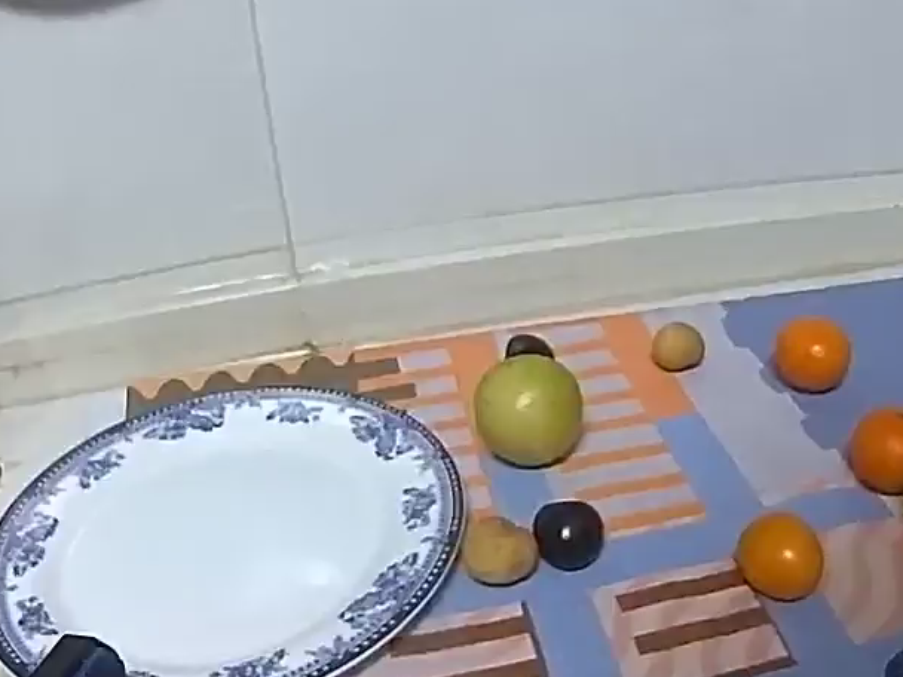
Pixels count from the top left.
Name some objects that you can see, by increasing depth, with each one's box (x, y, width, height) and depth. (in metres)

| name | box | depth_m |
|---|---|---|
| orange fruit | [735, 512, 89, 89] | 0.321 |
| green pear | [474, 355, 110, 113] | 0.396 |
| orange fruit | [772, 318, 79, 74] | 0.438 |

